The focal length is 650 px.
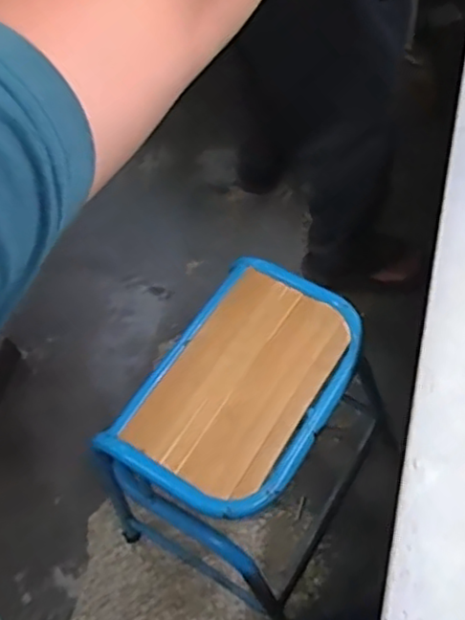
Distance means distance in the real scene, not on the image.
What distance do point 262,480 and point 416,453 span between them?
0.302m

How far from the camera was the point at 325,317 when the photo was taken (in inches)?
32.80

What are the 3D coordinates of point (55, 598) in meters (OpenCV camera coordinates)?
(-0.289, 0.480, 1.194)

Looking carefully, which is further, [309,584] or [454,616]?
[309,584]

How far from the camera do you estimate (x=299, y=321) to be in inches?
33.10

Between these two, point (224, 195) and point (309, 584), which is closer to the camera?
point (309, 584)

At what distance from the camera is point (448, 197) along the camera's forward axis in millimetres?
580

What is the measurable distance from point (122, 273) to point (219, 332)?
683 millimetres

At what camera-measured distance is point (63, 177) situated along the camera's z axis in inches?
9.33

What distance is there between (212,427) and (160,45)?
57.9 cm

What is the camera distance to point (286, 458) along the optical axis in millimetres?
756

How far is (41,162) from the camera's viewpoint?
230mm

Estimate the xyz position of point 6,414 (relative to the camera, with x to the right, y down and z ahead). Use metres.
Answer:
(-0.428, 0.196, 1.353)

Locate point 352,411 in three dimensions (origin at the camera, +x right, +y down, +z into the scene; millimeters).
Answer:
(233, 190, 1240)

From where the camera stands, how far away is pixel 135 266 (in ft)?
4.922

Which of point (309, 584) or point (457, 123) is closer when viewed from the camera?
point (457, 123)

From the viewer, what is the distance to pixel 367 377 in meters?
1.252

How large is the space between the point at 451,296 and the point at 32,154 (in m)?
0.399

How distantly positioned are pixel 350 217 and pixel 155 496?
705 mm

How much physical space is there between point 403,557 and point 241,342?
43.0cm

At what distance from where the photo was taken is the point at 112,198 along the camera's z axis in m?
1.519

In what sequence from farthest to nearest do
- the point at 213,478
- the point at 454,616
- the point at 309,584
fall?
the point at 309,584 > the point at 213,478 > the point at 454,616

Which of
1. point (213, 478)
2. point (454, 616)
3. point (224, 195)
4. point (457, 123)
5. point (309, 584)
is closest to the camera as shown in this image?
point (454, 616)
